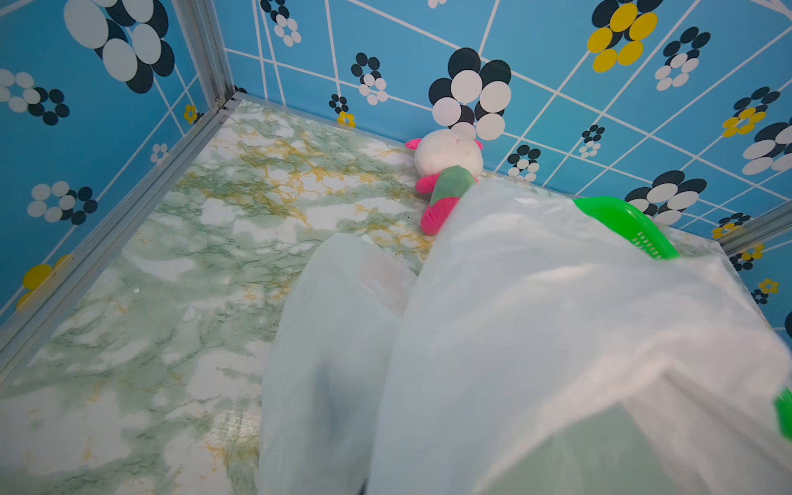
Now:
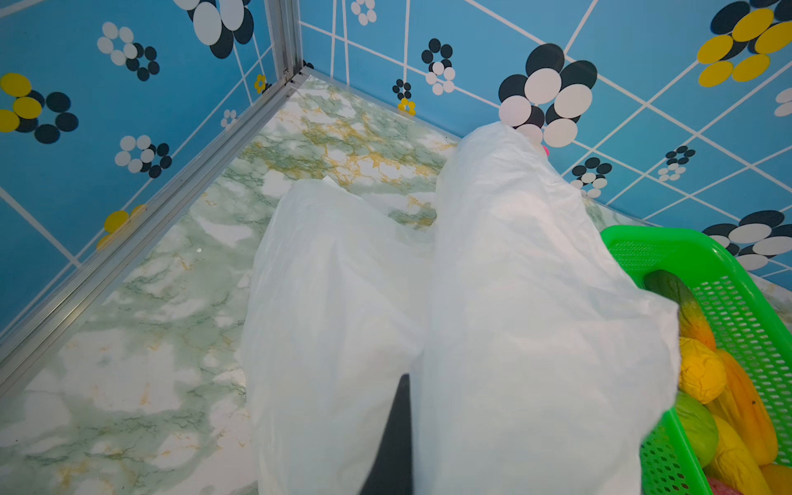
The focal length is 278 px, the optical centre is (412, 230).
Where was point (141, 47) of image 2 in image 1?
[44, 91]
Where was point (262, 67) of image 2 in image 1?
[190, 97]
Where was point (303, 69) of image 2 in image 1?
[236, 95]
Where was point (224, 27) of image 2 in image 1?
[140, 62]
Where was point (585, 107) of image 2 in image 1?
[506, 101]
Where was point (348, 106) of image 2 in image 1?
[286, 126]
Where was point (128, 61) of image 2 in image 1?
[30, 106]
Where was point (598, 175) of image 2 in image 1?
[530, 160]
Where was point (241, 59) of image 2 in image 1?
[165, 92]
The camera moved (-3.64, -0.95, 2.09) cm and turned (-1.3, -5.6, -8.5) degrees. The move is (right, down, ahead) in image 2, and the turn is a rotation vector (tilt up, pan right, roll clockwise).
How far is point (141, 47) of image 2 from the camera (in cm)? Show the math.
Same point in image 1: (44, 91)
Lens distortion: small, but non-square pixels can throw off triangulation
Depth ≈ 30.1 cm
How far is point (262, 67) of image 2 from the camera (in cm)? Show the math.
Same point in image 1: (190, 97)
Lens distortion: small, but non-square pixels can throw off triangulation
Depth ≈ 49.1 cm
